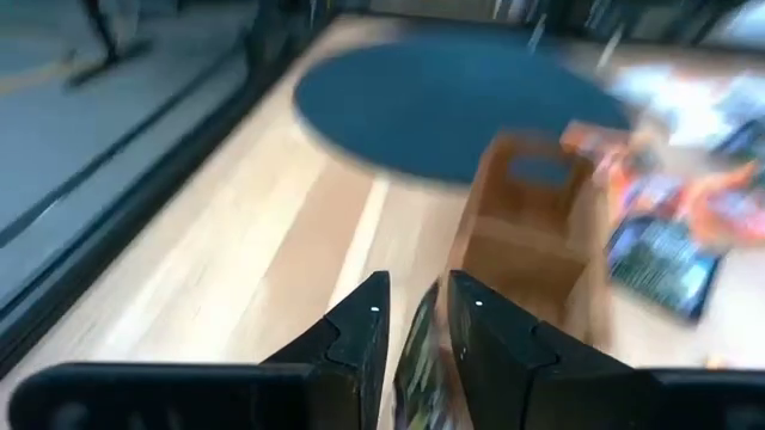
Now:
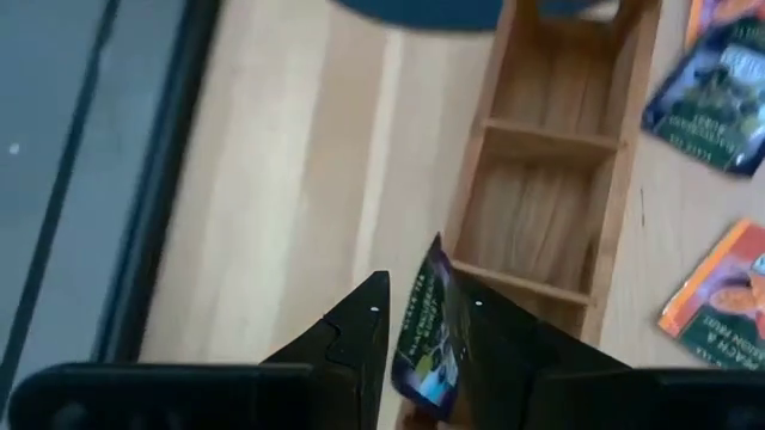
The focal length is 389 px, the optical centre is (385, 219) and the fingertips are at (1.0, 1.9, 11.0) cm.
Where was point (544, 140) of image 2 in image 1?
[521, 249]
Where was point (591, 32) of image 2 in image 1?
[545, 195]
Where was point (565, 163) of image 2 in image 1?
[539, 286]
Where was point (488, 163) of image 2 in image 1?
[471, 268]
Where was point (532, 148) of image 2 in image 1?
[510, 261]
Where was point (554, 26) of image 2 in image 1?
[517, 186]
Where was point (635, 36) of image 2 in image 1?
[581, 199]
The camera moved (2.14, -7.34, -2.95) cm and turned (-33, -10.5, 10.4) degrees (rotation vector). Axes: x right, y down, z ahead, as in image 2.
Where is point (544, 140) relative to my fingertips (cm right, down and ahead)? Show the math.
Match in image 1: (521, 249)
Lens distortion: small
Without the rotation = (521, 249) rotated by (33, 10.5, -10.4) degrees = (621, -45)
Parallax in y = -45 - 140 = -185 px
Pixels from centre = -45 - 219 = -264 px
Depth = (focal length · move down - pixels from centre · move ahead) / parallax = (389 · (-7.34) - (-264) · (-2.95)) / (-185) = (-2855.26 - 778.8) / (-185) = -3634.06 / (-185) = 19.6 cm
Right of the camera = (x - centre x) · depth / focal length = (544 - 385) · 19.6 / 389 = 8.0 cm
Down from the camera = (y - centre y) · depth / focal length = (140 - 219) · 19.6 / 389 = -4.0 cm
Offset = (right, down, depth) - fingertips = (8.0, -4.0, 19.6) - (1.0, 1.9, 11.0) = (7.0, -5.9, 8.6) cm
Between the fingers? no
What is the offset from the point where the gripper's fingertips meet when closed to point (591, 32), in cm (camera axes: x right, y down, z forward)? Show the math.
Match in image 1: (545, 195)
Lens distortion: small
Without the rotation = (545, 195) rotated by (33, 10.5, -10.4) degrees = (666, -145)
Parallax in y = -145 - 32 = -177 px
Pixels from centre = -145 - 219 = -364 px
Depth = (focal length · move down - pixels from centre · move ahead) / parallax = (389 · (-7.34) - (-364) · (-2.95)) / (-177) = (-2855.26 - 1073.8) / (-177) = -3929.06 / (-177) = 22.2 cm
Right of the camera ≈ 11.9 cm
Down from the camera ≈ -10.8 cm
Offset = (right, down, depth) - fingertips = (11.9, -10.8, 22.2) - (1.0, 1.9, 11.0) = (10.9, -12.7, 11.2) cm
Between the fingers? no
